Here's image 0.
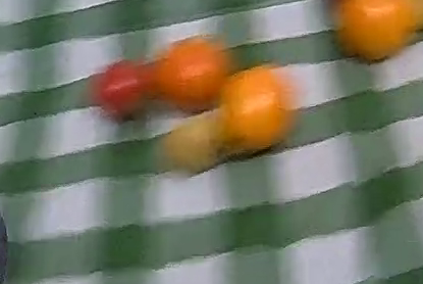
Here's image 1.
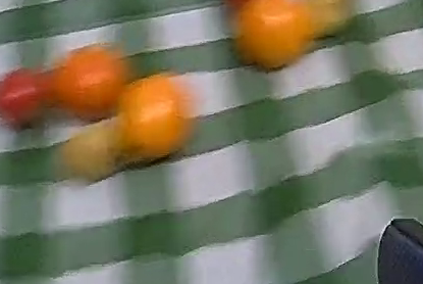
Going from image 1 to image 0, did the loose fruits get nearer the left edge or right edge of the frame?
Right edge.

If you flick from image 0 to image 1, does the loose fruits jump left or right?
Left.

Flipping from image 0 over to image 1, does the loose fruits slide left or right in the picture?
Left.

